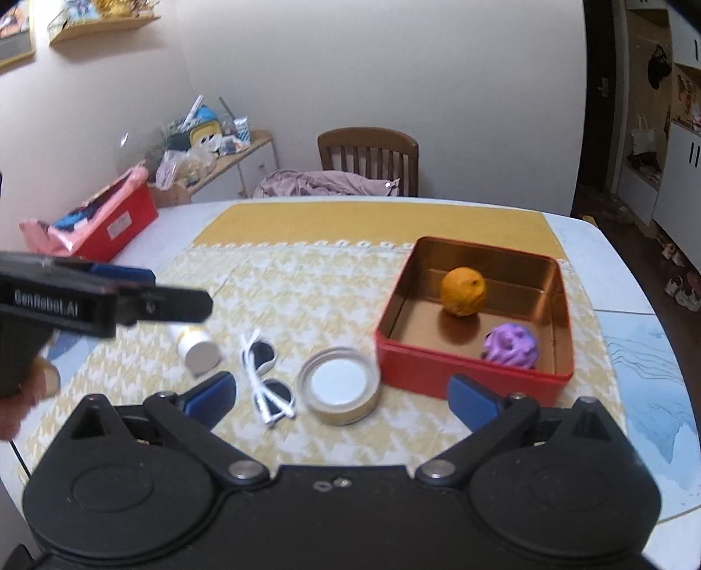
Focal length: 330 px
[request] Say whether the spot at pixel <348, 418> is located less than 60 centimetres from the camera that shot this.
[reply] yep
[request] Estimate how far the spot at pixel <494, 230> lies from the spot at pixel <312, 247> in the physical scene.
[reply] 30.9 centimetres
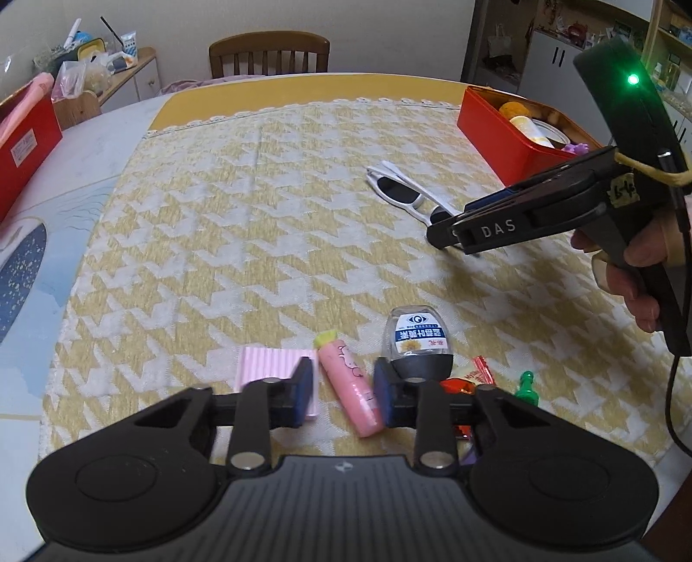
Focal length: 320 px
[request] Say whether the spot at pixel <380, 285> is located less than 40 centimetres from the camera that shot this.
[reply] yep
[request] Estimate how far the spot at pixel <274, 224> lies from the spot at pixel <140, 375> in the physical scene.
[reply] 15.1 centimetres
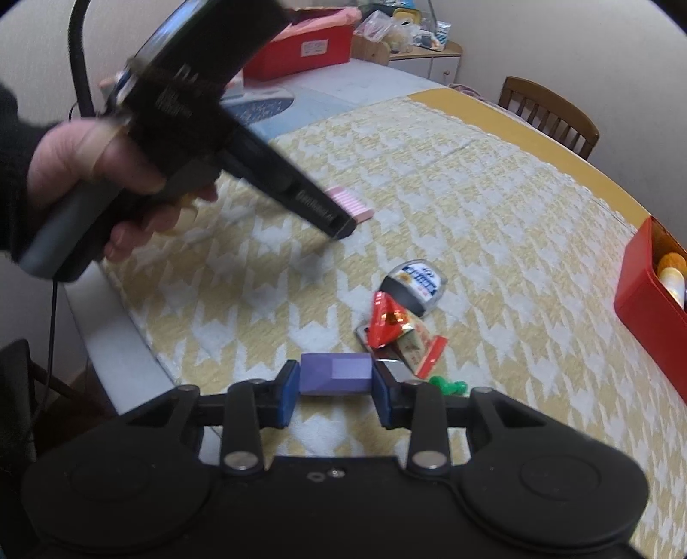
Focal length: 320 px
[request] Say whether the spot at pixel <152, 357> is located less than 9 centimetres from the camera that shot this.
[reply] nope
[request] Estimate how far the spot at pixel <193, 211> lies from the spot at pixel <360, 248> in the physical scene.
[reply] 13.0 centimetres
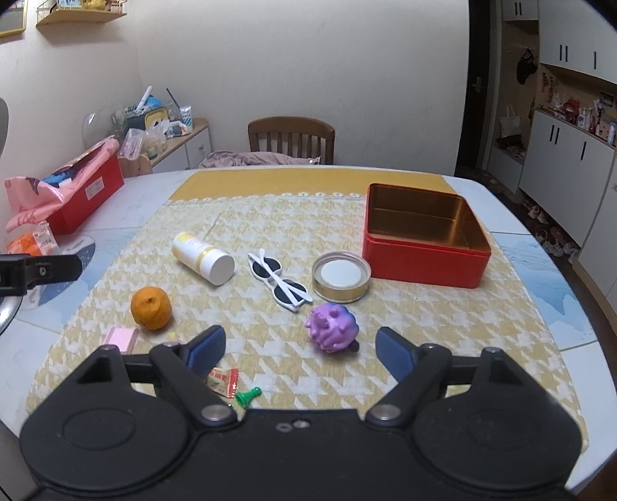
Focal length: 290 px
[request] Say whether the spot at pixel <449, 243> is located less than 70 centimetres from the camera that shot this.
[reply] yep
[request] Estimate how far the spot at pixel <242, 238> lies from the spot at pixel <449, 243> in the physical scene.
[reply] 36.2 centimetres
